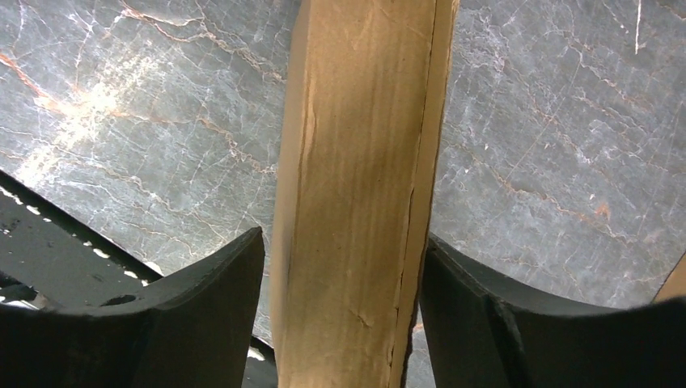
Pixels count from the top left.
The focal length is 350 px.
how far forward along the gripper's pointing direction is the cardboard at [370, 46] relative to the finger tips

~4.1 cm.

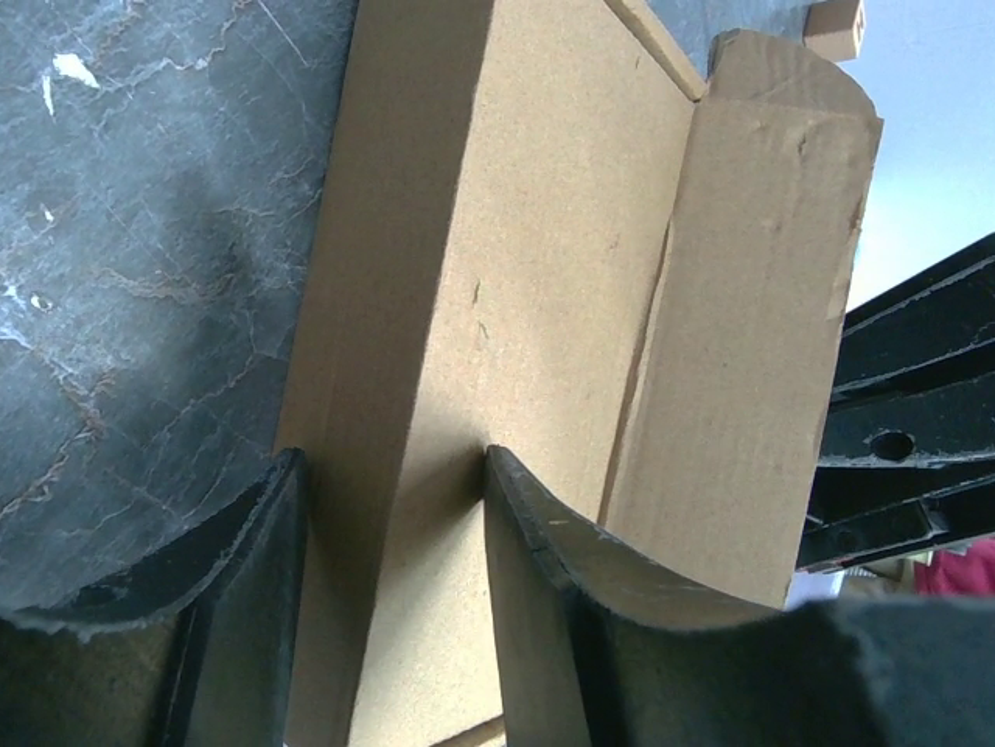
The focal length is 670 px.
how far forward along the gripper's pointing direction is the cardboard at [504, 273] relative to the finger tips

~2.6 cm.

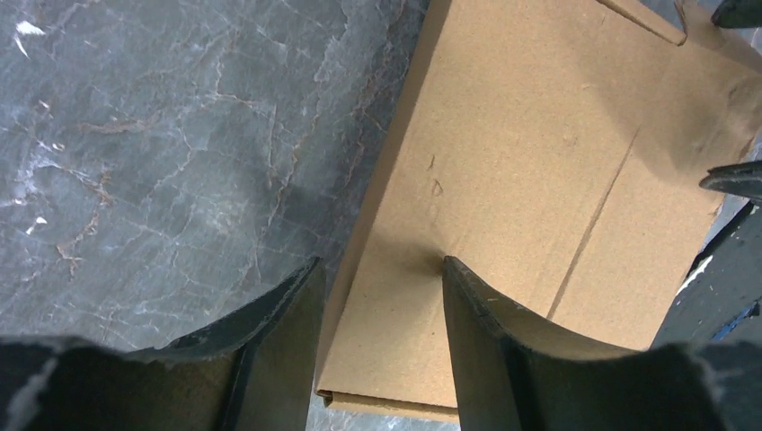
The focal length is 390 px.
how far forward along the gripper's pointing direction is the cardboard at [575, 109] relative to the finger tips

~4.3 cm.

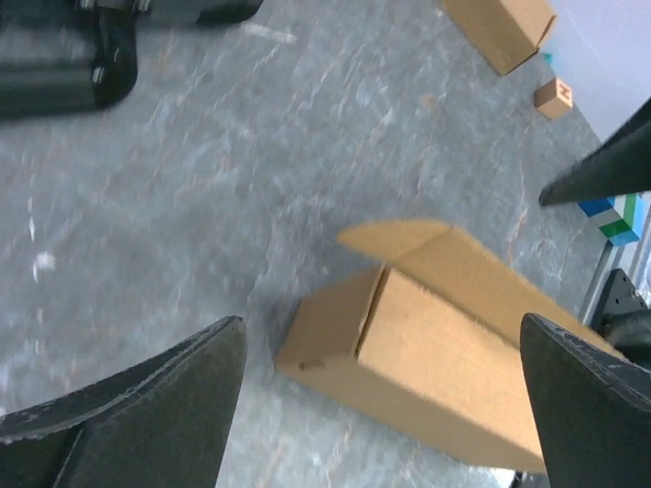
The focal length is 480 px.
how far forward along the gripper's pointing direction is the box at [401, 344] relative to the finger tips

~3.8 cm.

